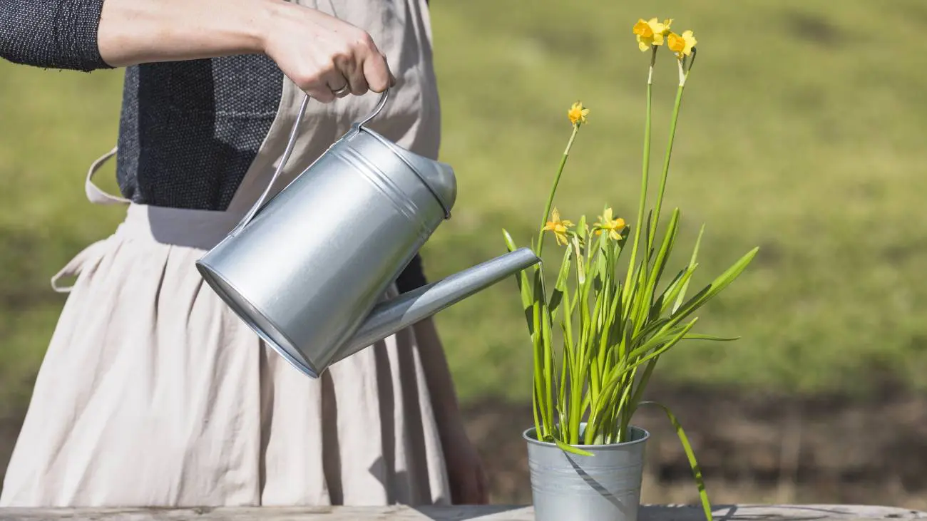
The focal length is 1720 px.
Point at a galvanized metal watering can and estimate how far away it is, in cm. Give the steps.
Position in the image: (344, 249)
Edge pixels: (230, 305), (455, 194)
Span in the image = √((455 - 230)² + (305 - 194)²) = 251 px
True span ≈ 21.7 cm
Distance = focal length · true span / span in the image = 1720 · 21.7 / 251 = 148.7 cm
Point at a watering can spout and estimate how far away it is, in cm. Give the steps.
Position in the image: (434, 299)
Edge pixels: (332, 360), (532, 251)
Span in the image = √((532 - 332)² + (360 - 251)²) = 228 px
True span ≈ 20.2 cm
Distance = focal length · true span / span in the image = 1720 · 20.2 / 228 = 152.4 cm
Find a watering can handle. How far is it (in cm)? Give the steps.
Position in the image: (290, 150)
Edge pixels: (229, 234), (388, 87)
Span in the image = √((388 - 229)² + (234 - 87)²) = 217 px
True span ≈ 18.9 cm
Distance = focal length · true span / span in the image = 1720 · 18.9 / 217 = 149.8 cm
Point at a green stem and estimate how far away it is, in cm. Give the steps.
Position in the image: (643, 172)
Edge pixels: (627, 286), (654, 45)
Span in the image = √((654 - 627)² + (286 - 45)²) = 243 px
True span ≈ 21.6 cm
Distance = focal length · true span / span in the image = 1720 · 21.6 / 243 = 152.9 cm
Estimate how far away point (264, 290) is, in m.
1.467
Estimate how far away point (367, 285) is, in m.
1.496
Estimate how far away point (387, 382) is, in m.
1.941
